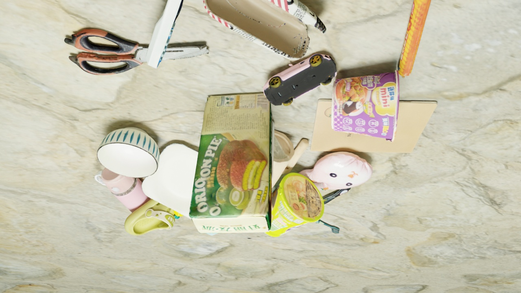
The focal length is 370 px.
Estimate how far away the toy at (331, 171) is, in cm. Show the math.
Edge pixels: (300, 174), (369, 163)
Physical size: about 15.0 cm
Size in pixels = sqrt((369 - 300)^2 + (174 - 163)^2) = 70 px
Distance = focal length * physical size / size in pixels = 370 * 15.0 / 70 = 79.3 cm
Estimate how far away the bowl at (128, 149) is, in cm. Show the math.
Edge pixels: (97, 152), (159, 152)
Physical size: about 12.5 cm
Size in pixels = 159 - 97 = 62 px
Distance = focal length * physical size / size in pixels = 370 * 12.5 / 62 = 74.6 cm
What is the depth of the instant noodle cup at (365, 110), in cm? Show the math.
Edge pixels: (391, 72), (391, 141)
Physical size: about 11.0 cm
Size in pixels = 141 - 72 = 69 px
Distance = focal length * physical size / size in pixels = 370 * 11.0 / 69 = 59.0 cm
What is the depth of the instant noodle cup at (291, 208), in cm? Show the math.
Edge pixels: (292, 172), (292, 228)
Physical size: about 11.9 cm
Size in pixels = 228 - 172 = 56 px
Distance = focal length * physical size / size in pixels = 370 * 11.9 / 56 = 78.6 cm
